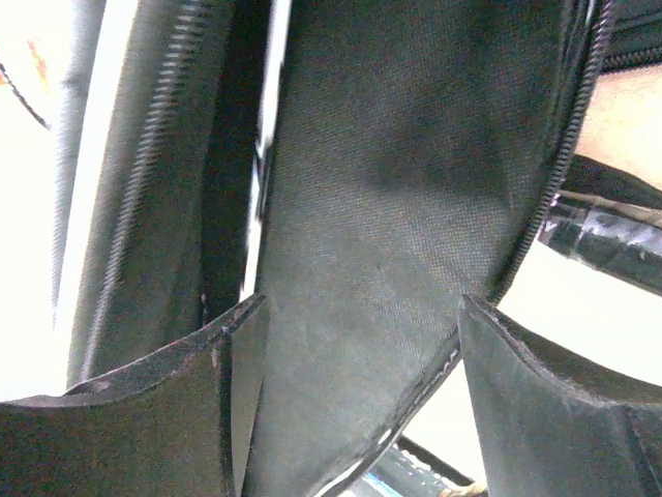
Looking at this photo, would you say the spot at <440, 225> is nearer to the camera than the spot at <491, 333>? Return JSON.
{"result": false}
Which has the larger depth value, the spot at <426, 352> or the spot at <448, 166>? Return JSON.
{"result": "spot at <426, 352>"}
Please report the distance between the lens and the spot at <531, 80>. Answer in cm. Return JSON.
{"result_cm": 12.5}
